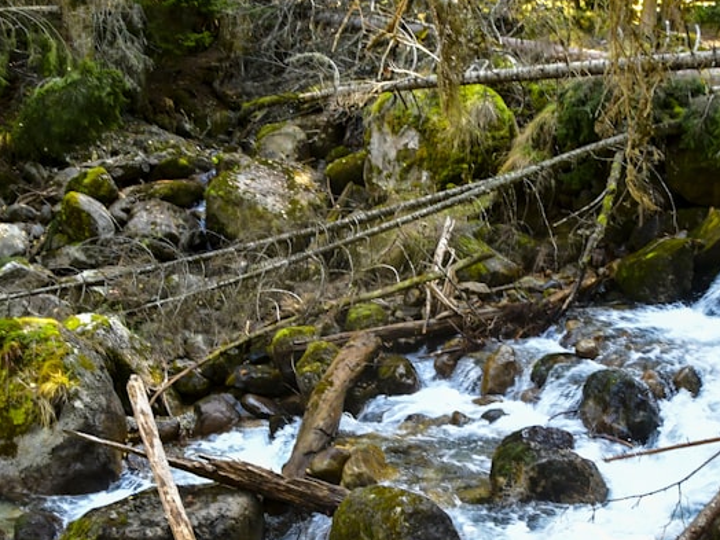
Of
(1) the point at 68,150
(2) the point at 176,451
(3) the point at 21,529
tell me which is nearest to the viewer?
(3) the point at 21,529

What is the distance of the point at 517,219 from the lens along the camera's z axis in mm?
11937

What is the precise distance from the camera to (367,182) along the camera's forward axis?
12.9m

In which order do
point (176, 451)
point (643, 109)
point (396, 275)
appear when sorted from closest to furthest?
point (643, 109) → point (176, 451) → point (396, 275)

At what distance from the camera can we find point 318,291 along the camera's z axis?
34.8 ft

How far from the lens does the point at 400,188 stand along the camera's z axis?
12.2 metres

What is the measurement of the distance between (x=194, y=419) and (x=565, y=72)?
528 centimetres

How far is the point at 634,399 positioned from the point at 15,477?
5.59 m

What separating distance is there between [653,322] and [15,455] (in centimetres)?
677

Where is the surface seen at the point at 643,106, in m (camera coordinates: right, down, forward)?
(1.72, -0.99, 5.21)

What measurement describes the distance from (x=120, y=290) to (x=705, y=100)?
7.61 m

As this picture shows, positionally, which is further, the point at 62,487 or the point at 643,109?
the point at 62,487

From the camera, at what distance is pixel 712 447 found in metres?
7.28

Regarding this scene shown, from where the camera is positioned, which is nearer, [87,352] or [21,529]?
[21,529]

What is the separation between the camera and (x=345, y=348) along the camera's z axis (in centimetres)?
944

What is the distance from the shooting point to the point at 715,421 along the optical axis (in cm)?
782

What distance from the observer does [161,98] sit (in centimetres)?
1790

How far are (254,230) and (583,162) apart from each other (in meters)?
4.54

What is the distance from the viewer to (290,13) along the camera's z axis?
52.3 ft

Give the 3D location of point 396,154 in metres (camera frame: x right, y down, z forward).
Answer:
(0.54, -1.66, 12.69)

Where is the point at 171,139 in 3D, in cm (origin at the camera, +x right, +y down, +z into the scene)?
(-346, -239, 1671)

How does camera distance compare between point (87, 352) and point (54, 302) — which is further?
point (54, 302)

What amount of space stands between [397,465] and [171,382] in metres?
2.46
